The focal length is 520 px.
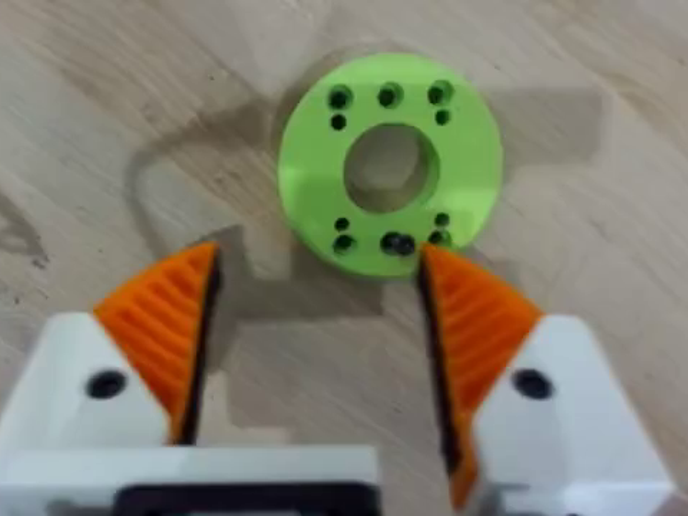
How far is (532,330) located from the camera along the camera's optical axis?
0.17 metres

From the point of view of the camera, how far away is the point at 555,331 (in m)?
0.16

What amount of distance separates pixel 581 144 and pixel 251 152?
135 mm

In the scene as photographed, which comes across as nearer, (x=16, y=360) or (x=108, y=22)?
(x=108, y=22)

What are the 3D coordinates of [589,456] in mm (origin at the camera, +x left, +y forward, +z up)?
(-55, 124, -45)

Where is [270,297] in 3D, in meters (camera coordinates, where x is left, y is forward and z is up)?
(0.032, 0.223, -0.017)

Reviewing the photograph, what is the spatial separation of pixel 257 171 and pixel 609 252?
0.500 feet

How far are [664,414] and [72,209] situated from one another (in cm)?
27.3

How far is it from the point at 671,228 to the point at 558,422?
14.0cm

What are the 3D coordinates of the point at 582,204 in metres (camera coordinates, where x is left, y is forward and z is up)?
(-0.099, 0.225, 0.022)

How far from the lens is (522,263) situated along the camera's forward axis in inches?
8.98

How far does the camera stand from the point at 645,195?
8.93 inches

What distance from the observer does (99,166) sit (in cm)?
20.9

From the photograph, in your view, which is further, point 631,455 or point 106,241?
point 106,241

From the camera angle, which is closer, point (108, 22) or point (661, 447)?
point (108, 22)

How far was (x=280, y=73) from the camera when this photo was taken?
0.680 ft

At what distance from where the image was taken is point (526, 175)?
0.22 metres

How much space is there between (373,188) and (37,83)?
0.14 metres

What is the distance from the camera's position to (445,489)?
24.4cm

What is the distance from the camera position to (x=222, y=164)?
0.695 feet

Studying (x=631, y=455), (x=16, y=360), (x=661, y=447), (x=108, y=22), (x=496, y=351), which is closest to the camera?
(x=631, y=455)

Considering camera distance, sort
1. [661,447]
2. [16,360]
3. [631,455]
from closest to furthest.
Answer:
[631,455]
[16,360]
[661,447]

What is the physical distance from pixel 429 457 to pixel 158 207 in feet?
0.53
